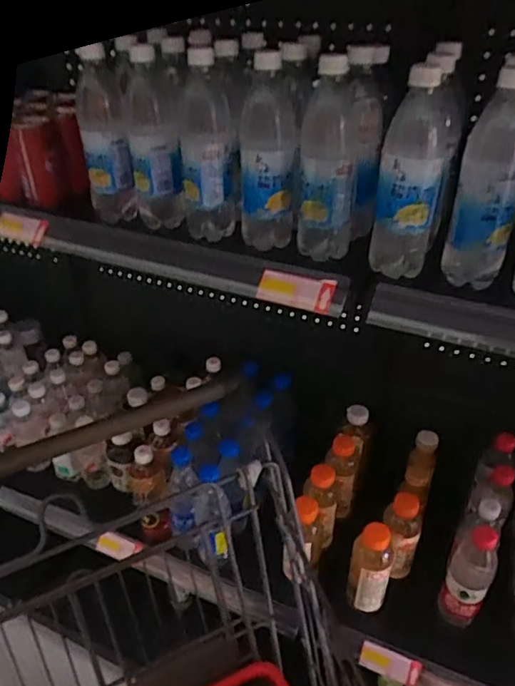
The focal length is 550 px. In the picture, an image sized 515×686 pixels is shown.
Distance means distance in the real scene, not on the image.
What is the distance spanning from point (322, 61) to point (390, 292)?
26.2 centimetres

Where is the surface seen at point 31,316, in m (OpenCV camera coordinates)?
(-0.531, -0.063, 1.285)

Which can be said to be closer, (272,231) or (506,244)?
(506,244)

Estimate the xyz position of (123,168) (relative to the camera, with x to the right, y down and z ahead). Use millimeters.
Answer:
(-181, -236, 739)

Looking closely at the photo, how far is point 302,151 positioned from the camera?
2.066ft

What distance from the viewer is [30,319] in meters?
1.290

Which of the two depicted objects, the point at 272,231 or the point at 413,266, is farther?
the point at 272,231

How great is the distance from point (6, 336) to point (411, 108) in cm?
99.3

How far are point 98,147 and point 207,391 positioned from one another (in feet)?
1.181

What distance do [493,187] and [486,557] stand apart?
0.579 metres

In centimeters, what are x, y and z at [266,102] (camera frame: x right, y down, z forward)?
(1.1, -28.7, 65.2)

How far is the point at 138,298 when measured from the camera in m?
1.084

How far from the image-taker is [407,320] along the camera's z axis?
612mm

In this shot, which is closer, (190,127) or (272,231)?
(190,127)

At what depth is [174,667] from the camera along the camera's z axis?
2.070 feet

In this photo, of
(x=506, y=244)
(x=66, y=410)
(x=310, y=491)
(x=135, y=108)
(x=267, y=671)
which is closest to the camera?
(x=506, y=244)

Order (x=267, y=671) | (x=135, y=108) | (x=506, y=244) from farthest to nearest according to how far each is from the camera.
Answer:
(x=135, y=108), (x=267, y=671), (x=506, y=244)

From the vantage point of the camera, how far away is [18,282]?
123.2 cm

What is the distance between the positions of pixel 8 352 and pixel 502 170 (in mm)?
1049

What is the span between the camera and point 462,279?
2.081 ft

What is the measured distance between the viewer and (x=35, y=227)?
0.826 metres

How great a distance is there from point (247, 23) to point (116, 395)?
0.793 m

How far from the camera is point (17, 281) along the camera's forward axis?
122.9cm
